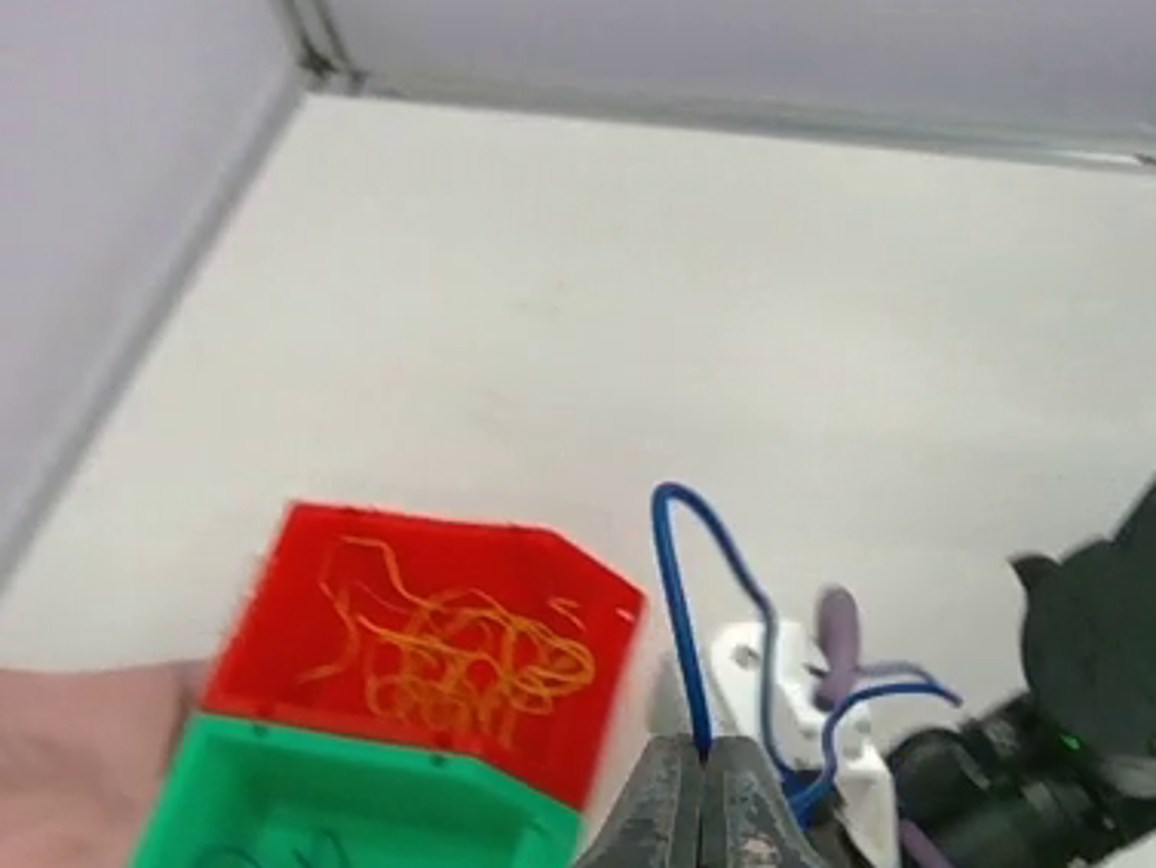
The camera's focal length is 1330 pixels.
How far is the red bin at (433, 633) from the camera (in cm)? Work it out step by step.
True size: about 18.5 cm
Opposite edges: (257, 589), (621, 684)
Size in the image = sqrt((621 - 257)^2 + (684 - 589)^2) = 376 px
Distance from the camera = focal length * true size / size in the image = 1330 * 18.5 / 376 = 65.4 cm
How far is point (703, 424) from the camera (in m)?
0.763
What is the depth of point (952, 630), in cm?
67.8
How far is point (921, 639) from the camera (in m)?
0.677
